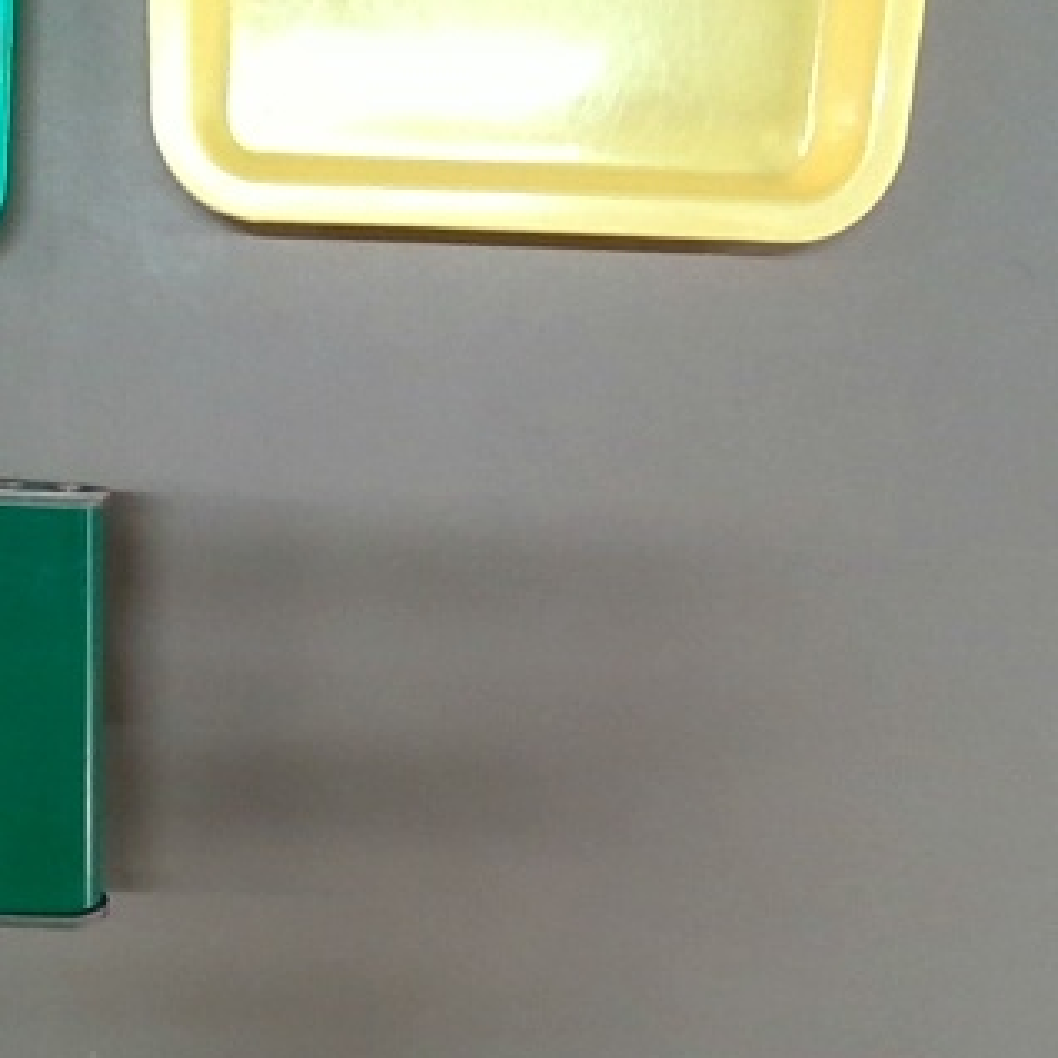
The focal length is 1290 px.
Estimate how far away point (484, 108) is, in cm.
46.6
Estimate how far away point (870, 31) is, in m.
0.448
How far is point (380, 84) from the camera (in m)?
0.462
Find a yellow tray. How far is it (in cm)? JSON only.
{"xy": [547, 44], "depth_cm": 46.0}
